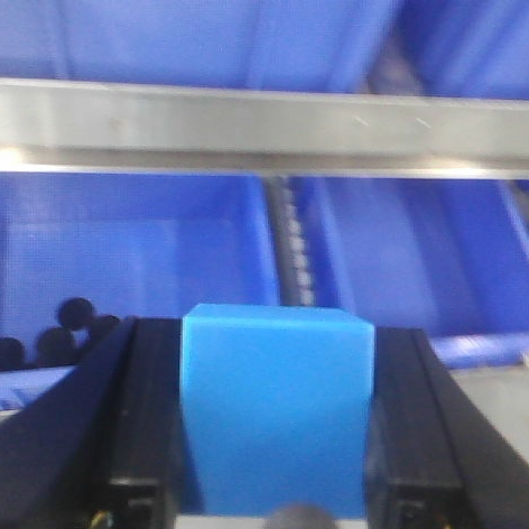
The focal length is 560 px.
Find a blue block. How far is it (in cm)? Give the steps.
Position in the image: (277, 378)
Endpoints: (273, 509), (278, 308)
Span in the image = √((278 − 273)² + (509 − 308)²) = 201 px
Physical span ≈ 3.7 cm
Distance = focal length × physical span ÷ span in the image = 560 × 3.7 ÷ 201 = 10.3 cm
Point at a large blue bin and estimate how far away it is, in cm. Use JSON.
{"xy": [145, 246], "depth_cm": 91.4}
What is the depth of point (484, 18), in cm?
47.7
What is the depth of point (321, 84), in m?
0.445
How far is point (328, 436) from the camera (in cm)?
9.9
